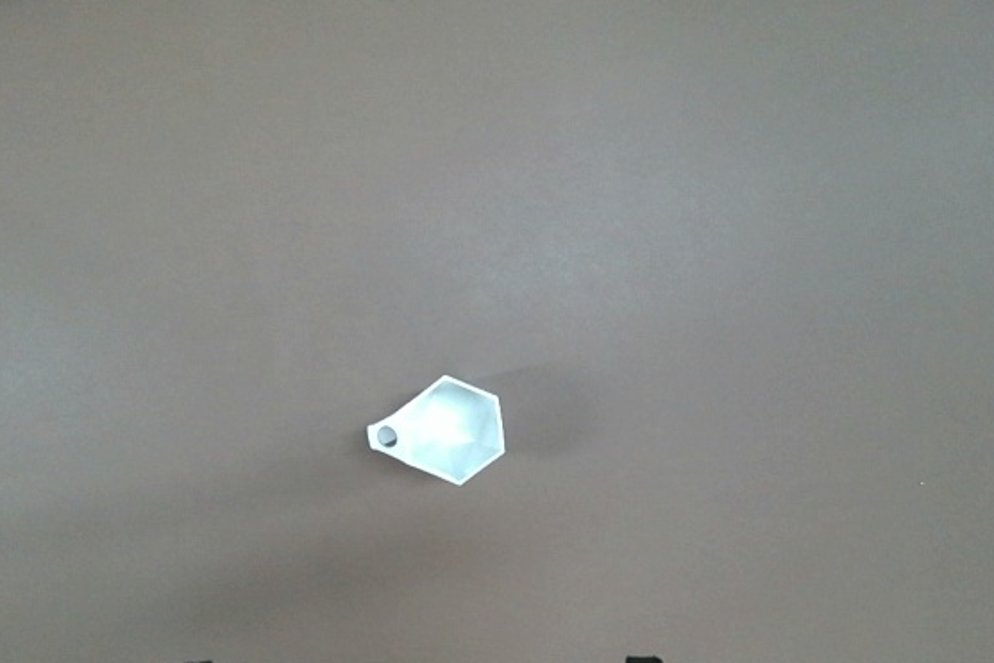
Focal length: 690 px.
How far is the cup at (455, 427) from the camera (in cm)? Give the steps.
Real span ≈ 10.0 cm
Endpoints: (404, 462), (498, 399)
Span in the image = √((498 − 404)² + (462 − 399)²) = 113 px
Depth = focal length × real span ÷ span in the image = 690 × 10.0 ÷ 113 = 61.1 cm
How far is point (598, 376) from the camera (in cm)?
63.0
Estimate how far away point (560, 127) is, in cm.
60.2
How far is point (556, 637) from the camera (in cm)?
66.3
